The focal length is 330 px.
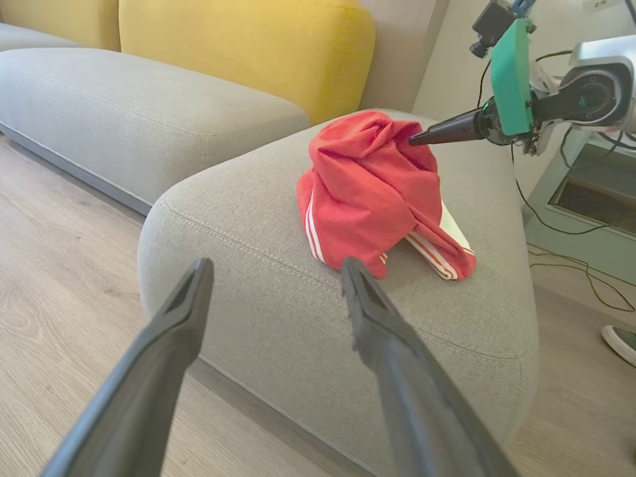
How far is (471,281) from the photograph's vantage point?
385 mm

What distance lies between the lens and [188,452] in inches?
18.85

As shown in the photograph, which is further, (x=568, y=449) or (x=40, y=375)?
(x=568, y=449)

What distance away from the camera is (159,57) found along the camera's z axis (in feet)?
4.112

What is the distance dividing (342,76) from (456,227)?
82.9 cm

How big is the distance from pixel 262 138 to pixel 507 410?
2.455 ft

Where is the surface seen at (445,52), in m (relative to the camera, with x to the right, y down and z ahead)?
(0.498, -0.729, 1.279)

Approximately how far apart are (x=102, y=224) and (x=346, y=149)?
82.6 cm

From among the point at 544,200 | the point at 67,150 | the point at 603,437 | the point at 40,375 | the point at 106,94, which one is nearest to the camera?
the point at 40,375

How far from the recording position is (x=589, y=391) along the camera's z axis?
771mm

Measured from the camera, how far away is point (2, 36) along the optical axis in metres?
1.105

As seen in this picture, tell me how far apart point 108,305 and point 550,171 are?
1503 millimetres

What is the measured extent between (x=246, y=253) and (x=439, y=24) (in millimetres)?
1252

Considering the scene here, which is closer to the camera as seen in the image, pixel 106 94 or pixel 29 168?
pixel 106 94

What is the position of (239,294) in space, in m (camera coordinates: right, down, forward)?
(-0.097, 0.069, 0.392)

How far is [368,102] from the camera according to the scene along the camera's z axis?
4.124 feet

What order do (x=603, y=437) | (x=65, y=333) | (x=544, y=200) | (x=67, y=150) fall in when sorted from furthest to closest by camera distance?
(x=544, y=200) > (x=67, y=150) > (x=603, y=437) > (x=65, y=333)

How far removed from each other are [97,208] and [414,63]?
3.780ft

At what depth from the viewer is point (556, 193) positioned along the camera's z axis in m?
1.253

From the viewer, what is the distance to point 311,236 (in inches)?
14.26

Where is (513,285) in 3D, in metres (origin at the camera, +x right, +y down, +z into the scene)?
(0.230, 0.056, 0.405)

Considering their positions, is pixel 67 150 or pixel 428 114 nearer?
pixel 67 150

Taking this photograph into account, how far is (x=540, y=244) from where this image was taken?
4.356ft
